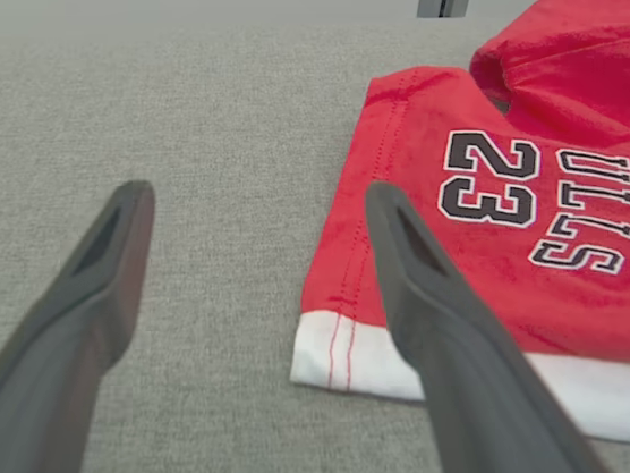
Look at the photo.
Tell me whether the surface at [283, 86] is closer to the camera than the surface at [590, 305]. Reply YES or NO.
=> NO
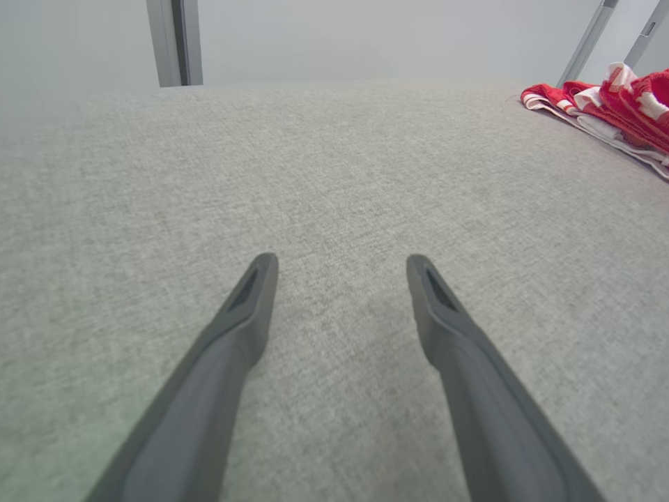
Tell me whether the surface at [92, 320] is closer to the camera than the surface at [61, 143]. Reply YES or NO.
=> YES
